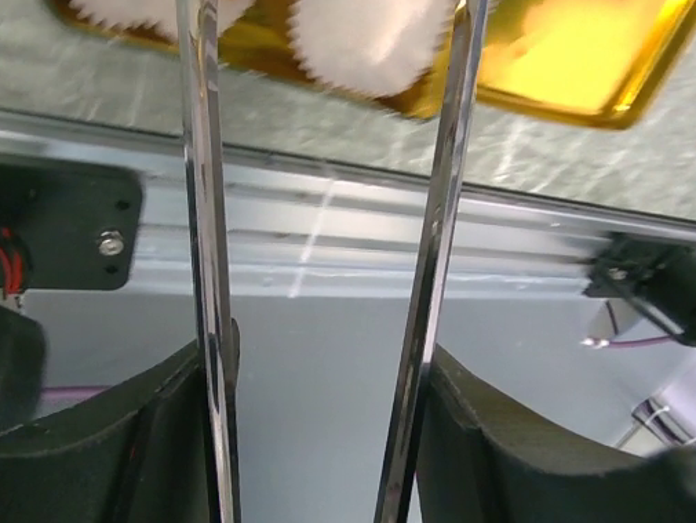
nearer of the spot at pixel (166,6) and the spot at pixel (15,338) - the spot at pixel (15,338)
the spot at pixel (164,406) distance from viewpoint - 8.9 cm
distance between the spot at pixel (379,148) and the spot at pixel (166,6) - 15.1 cm
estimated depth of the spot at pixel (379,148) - 32.4 cm
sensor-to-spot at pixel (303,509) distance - 55.7 cm
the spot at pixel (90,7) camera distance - 19.0 cm
